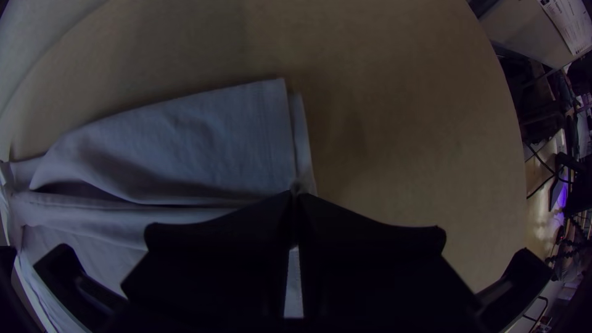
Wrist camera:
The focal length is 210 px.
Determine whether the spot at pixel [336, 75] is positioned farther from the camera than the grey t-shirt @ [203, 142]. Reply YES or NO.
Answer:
YES.
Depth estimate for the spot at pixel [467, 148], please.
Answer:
135 millimeters.
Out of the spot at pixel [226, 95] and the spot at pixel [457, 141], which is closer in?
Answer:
The spot at pixel [226, 95].
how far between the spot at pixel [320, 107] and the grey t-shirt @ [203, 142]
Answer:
73 millimeters.
